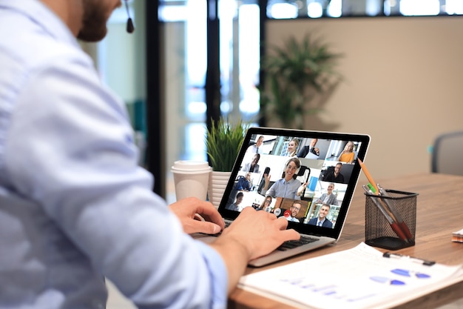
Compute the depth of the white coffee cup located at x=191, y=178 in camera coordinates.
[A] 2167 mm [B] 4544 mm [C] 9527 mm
A
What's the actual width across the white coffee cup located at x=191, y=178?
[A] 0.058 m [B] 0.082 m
B
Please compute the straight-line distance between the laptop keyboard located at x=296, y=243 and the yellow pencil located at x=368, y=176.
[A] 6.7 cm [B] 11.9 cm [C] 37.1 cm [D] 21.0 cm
D
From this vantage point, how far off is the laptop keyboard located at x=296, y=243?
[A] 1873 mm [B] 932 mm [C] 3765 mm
A
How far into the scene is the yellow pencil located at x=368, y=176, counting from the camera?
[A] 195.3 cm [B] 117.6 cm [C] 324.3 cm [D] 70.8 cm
A
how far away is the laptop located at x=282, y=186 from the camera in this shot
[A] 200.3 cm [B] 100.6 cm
A
